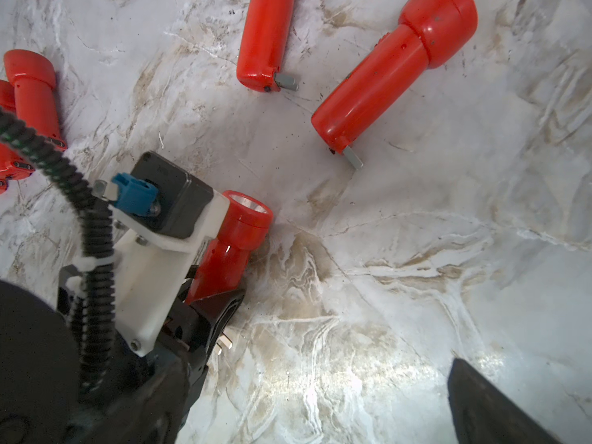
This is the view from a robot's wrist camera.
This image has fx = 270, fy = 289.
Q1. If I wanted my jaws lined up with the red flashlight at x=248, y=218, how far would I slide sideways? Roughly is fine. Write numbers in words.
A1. Two inches to the left

